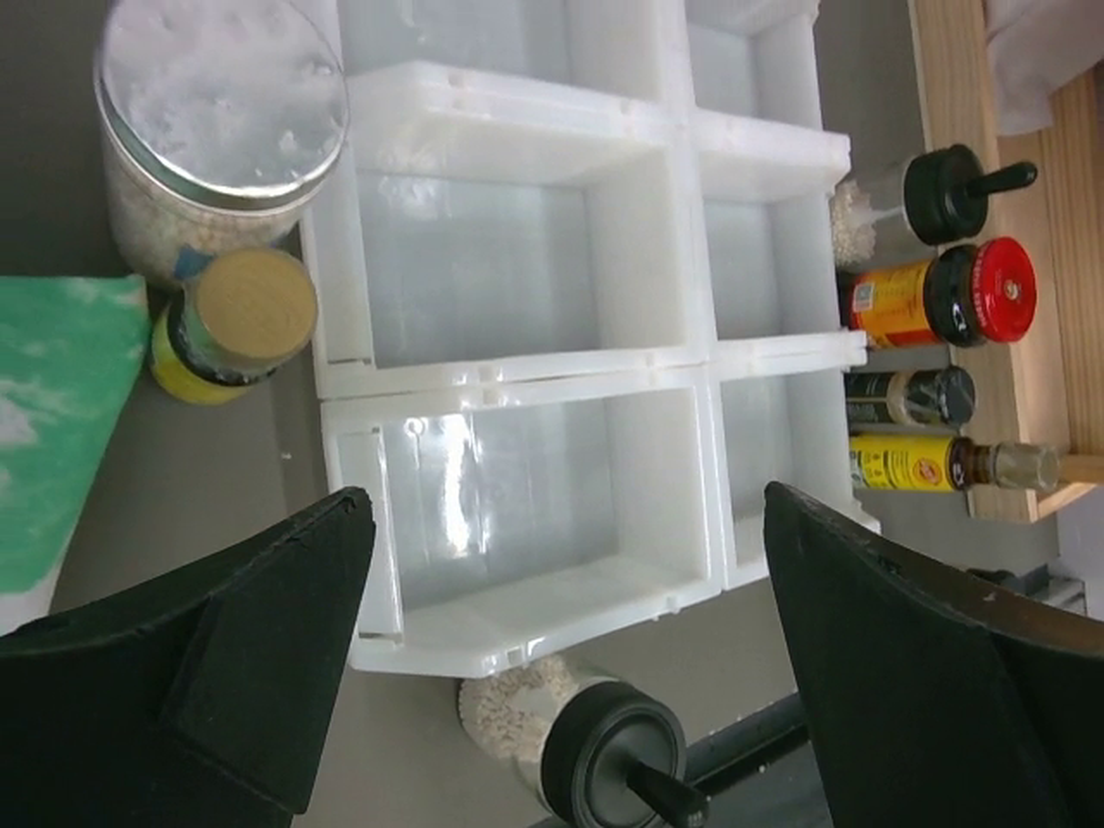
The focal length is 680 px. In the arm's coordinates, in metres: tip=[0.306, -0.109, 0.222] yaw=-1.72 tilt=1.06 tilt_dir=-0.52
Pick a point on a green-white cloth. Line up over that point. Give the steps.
Green-white cloth: pixel (75, 332)
Going straight down, the gripper lands at: (336, 485)
Error right in the picture ~ -0.101 m
Error up in the picture ~ 0.054 m
Picture right, in the arm's axes = (cos(yaw), sin(yaw)) = (cos(-1.72), sin(-1.72)) = (-0.149, -0.989)
Picture up, in the arm's axes = (-sin(yaw), cos(yaw)) = (0.989, -0.149)
Move = error right * picture right + error up * picture up = -0.101 * (-0.149, -0.989) + 0.054 * (0.989, -0.149) = (0.068, 0.092) m
New position = tip + move = (0.306, -0.109) + (0.068, 0.092) = (0.374, -0.017) m
Length of the move = sqrt(0.068**2 + 0.092**2) = 0.114 m
Lined up already (within 0.02 m)? 0.114 >= 0.02, so no
